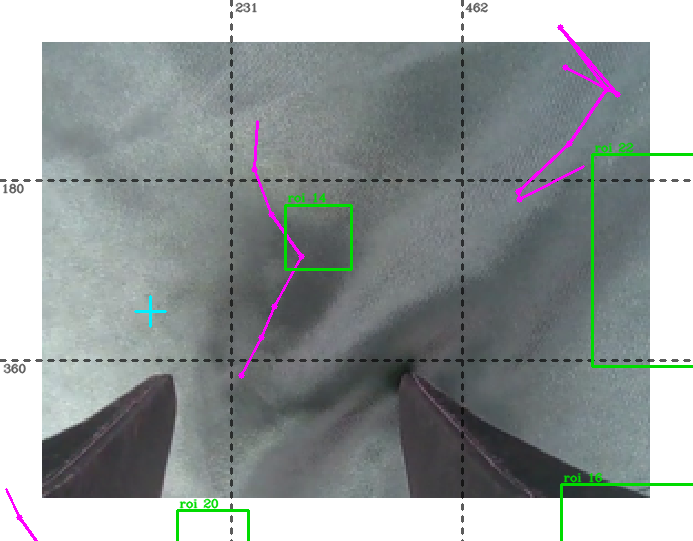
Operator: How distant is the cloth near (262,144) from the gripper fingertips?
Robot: 6.2 cm
